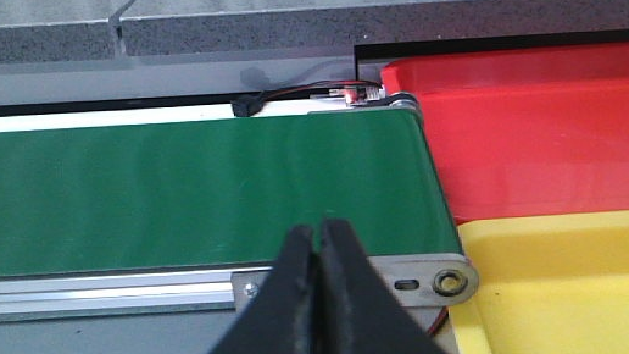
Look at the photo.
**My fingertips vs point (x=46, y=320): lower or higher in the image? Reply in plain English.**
The fingertips are higher in the image.

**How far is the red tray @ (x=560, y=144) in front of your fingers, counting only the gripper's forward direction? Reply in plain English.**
Measured along the approach axis, the fingertips are short of the red tray @ (x=560, y=144) by 33.5 centimeters.

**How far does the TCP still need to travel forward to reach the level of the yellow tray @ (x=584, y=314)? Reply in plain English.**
Along where the gripper points, the separation between its tips and the yellow tray @ (x=584, y=314) is 15.9 centimeters.

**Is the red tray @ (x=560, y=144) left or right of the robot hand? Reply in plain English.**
The lateral correction needed for the red tray @ (x=560, y=144) is to the right.

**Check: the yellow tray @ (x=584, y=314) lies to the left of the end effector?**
no

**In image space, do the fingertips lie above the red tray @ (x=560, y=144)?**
No.

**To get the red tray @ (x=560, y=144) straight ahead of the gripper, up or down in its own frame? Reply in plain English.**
In the end effector's frame, the vertical direction toward the red tray @ (x=560, y=144) is down.

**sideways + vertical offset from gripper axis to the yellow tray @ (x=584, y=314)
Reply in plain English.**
Aligning the claw with the yellow tray @ (x=584, y=314) in the tool frame takes 14.1 centimeters right and 14.3 centimeters down.

